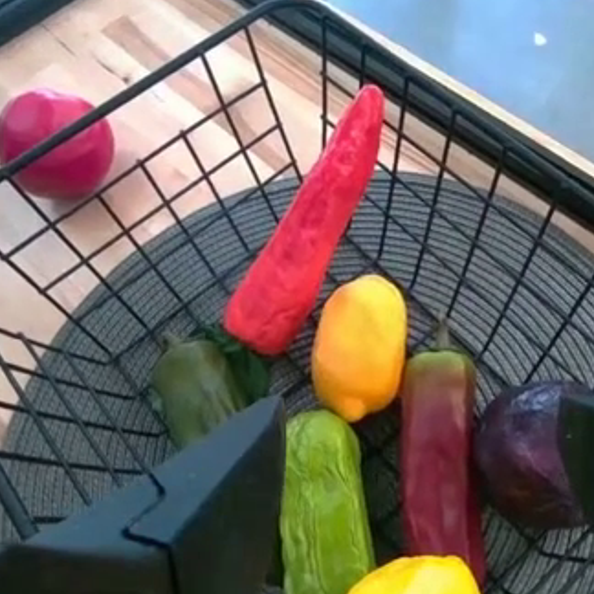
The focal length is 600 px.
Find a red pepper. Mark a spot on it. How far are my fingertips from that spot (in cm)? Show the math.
Where the fingertips would meet: pixel (428, 420), depth ≈ 10.9 cm
Red pepper: pixel (272, 301), depth ≈ 30.0 cm
Ahead = object depth - fingertip depth = 30.0 - 10.9 = 19.1 cm
Right of the fingertips ≈ -6.0 cm
Down from the fingertips ≈ -2.7 cm
Distance = √(ahead² + right² + down²) = √(19.1² + (-6.0)² + (-2.7)²) = 20.2 cm
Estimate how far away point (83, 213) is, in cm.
38.8
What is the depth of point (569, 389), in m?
0.270
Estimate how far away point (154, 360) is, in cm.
33.9
